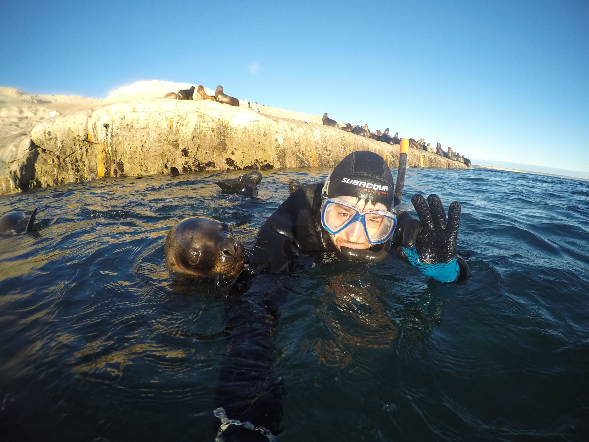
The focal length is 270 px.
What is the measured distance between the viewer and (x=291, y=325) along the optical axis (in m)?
2.32

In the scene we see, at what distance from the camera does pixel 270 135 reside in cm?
1262

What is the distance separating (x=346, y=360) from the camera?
1.94 metres

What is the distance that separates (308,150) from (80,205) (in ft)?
32.0

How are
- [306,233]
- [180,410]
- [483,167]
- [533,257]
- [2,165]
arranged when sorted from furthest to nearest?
[483,167]
[2,165]
[533,257]
[306,233]
[180,410]

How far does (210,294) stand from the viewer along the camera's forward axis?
104 inches

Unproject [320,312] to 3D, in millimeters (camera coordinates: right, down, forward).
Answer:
(234, 825, 2473)

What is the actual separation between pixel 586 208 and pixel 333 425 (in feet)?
35.4

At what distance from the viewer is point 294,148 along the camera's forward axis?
1330 cm

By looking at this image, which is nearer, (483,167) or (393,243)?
(393,243)

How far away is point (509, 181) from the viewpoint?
49.3 ft

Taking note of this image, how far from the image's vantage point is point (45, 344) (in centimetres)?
204

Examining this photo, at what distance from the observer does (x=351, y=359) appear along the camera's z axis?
195 centimetres

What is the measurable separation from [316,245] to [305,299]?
2.83ft

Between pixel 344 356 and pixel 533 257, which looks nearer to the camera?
pixel 344 356

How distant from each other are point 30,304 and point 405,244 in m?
3.72

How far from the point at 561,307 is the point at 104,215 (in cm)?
731

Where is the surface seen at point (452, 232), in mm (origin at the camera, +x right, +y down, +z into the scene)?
(1663, 120, 2889)

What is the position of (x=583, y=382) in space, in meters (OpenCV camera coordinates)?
(1.93, 1.08, 1.83)

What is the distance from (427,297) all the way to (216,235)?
87.2 inches

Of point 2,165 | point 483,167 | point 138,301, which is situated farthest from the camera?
point 483,167

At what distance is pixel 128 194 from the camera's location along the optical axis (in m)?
7.58
